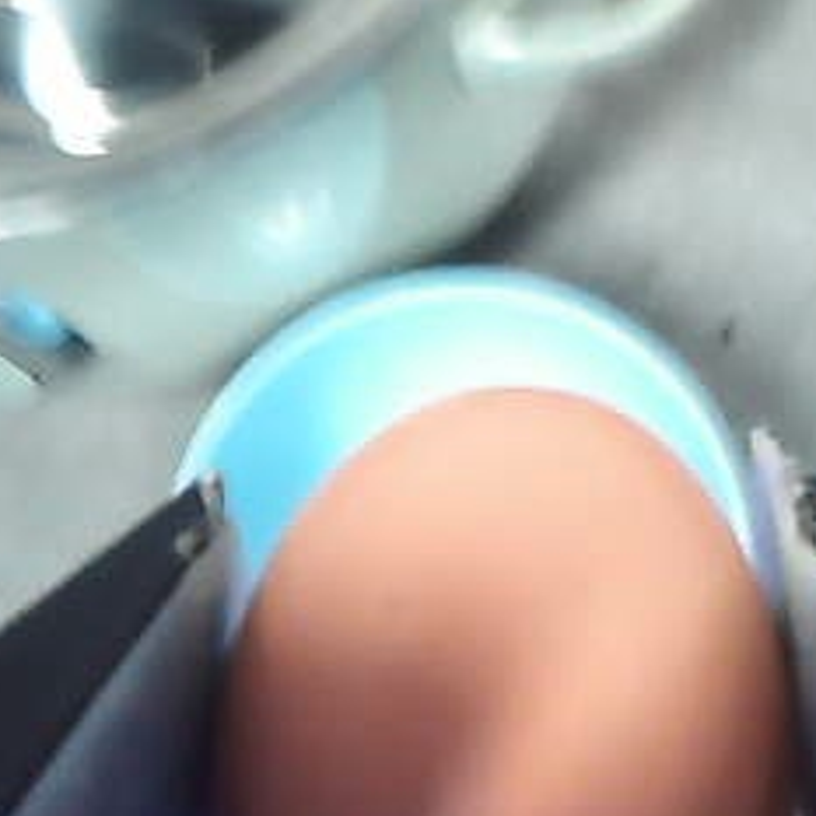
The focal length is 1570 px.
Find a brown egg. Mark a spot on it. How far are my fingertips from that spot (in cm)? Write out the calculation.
Where the fingertips would meet: at (502, 517), depth: about 13.4 cm
Brown egg: at (502, 705), depth: about 9.9 cm
Ahead = object depth - fingertip depth = 9.9 - 13.4 = -3.5 cm
Right of the fingertips: about 0.0 cm
Down from the fingertips: about 0.5 cm
Distance = sqrt(ahead^2 + right^2 + down^2) = sqrt((-3.5)^2 + 0.0^2 + 0.5^2) = 3.5 cm
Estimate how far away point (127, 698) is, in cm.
9.9
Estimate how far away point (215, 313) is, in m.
0.33
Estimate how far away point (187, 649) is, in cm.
11.1
